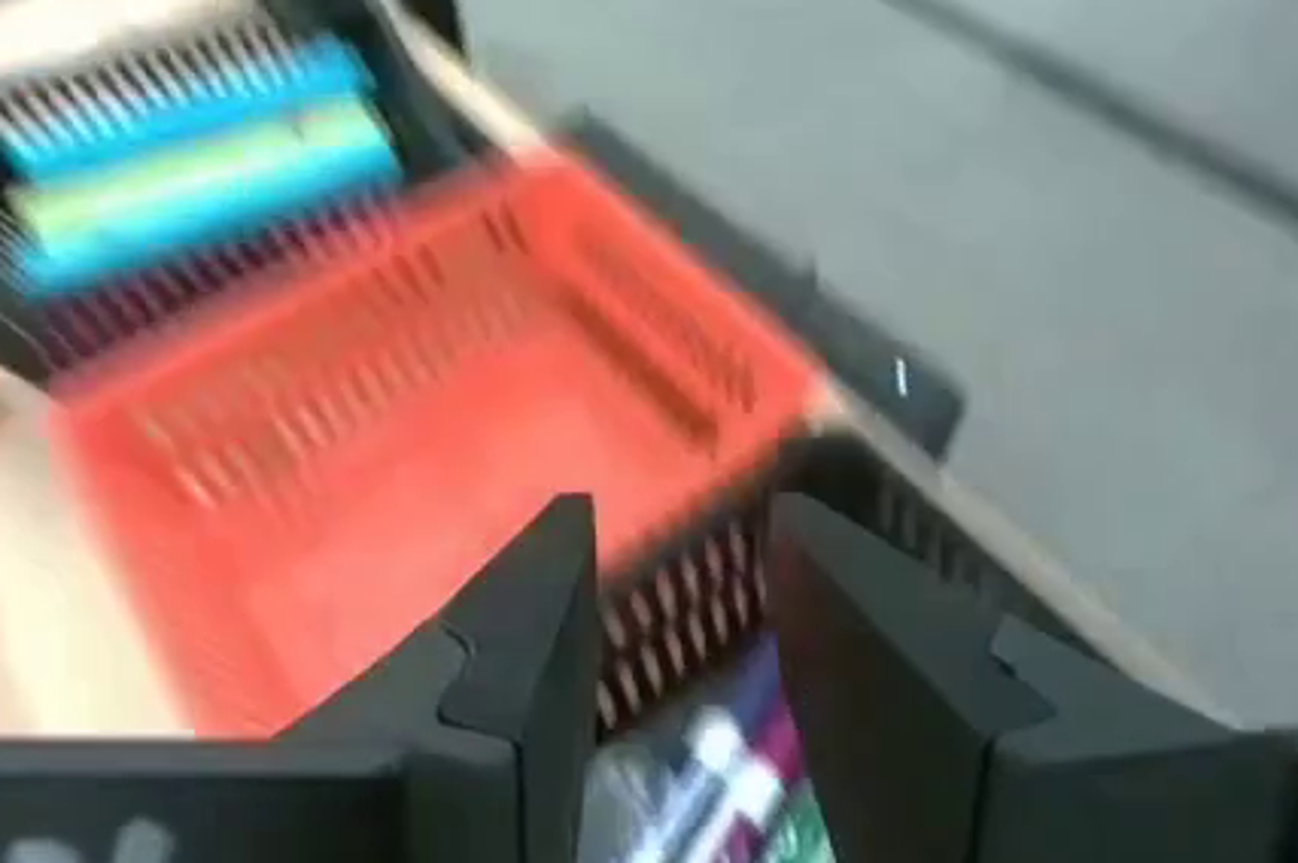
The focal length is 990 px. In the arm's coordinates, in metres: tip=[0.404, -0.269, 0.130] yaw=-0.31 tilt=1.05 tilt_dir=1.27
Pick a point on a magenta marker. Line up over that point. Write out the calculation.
Magenta marker: pixel (721, 852)
Spot straight below the gripper: (643, 826)
Error right in the image ≈ 0.015 m
Error up in the image ≈ -0.006 m
Image right, in the arm's axes = (cos(yaw), sin(yaw)) = (cos(-0.31), sin(-0.31)) = (0.952, -0.305)
Image up, in the arm's axes = (-sin(yaw), cos(yaw)) = (0.305, 0.952)
Move = error right * image right + error up * image up = 0.015 * (0.952, -0.305) + (-0.006) * (0.305, 0.952) = (0.012, -0.010) m
New position = tip + move = (0.404, -0.269) + (0.012, -0.010) = (0.416, -0.279) m
Distance to move = sqrt(0.012^2 + (-0.010)^2) = 0.016 m
Lined up before the move (within 0.02 m)? 0.016 < 0.02, so yes
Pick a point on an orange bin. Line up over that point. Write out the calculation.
Orange bin: pixel (323, 445)
Spot straight below the gripper: (643, 826)
Error right in the image ≈ -0.087 m
Error up in the image ≈ 0.105 m
Image right, in the arm's axes = (cos(yaw), sin(yaw)) = (cos(-0.31), sin(-0.31)) = (0.952, -0.305)
Image up, in the arm's axes = (-sin(yaw), cos(yaw)) = (0.305, 0.952)
Move = error right * image right + error up * image up = -0.087 * (0.952, -0.305) + 0.105 * (0.305, 0.952) = (-0.051, 0.126) m
New position = tip + move = (0.404, -0.269) + (-0.051, 0.126) = (0.353, -0.143) m
Distance to move = sqrt((-0.051)^2 + 0.126^2) = 0.136 m
Lined up before the move (within 0.02 m)? 0.136 >= 0.02, so no
